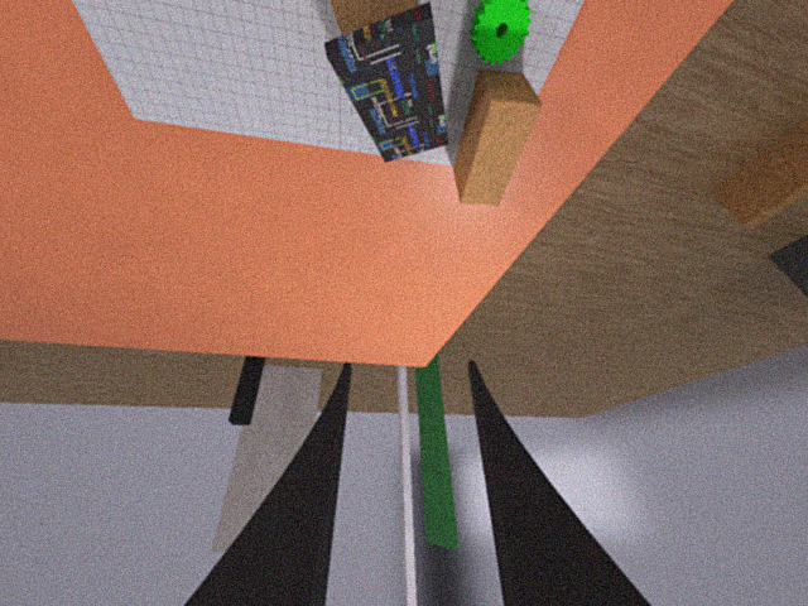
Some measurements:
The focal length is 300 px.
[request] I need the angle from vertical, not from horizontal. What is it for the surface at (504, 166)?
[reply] 90 deg
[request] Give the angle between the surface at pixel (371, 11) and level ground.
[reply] 0 deg
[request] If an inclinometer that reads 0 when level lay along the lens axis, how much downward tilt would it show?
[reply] 34 deg
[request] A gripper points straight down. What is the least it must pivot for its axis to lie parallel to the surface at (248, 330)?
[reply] 90 deg
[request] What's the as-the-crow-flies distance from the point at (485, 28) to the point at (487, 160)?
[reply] 8 cm
